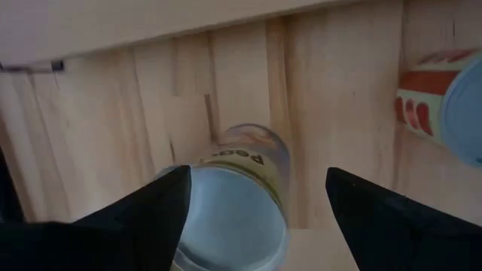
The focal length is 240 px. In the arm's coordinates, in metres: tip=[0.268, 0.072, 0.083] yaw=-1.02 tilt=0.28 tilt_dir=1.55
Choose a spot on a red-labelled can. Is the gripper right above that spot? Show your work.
Red-labelled can: pixel (429, 98)
Spot straight below the gripper: (266, 178)
Error right in the image ≈ 0.083 m
Error up in the image ≈ 0.034 m
Image right, in the arm's axes = (cos(yaw), sin(yaw)) = (cos(-1.02), sin(-1.02)) = (0.523, -0.852)
Image up, in the arm's axes = (-sin(yaw), cos(yaw)) = (0.852, 0.523)
Move = error right * image right + error up * image up = 0.083 * (0.523, -0.852) + 0.034 * (0.852, 0.523) = (0.072, -0.053) m
Goal = tip + move = (0.268, 0.072) + (0.072, -0.053) = (0.340, 0.019) m
Distance to move = sqrt(0.072^2 + (-0.053)^2) = 0.089 m
Lined up (within 0.02 m)? 0.089 >= 0.02, so no
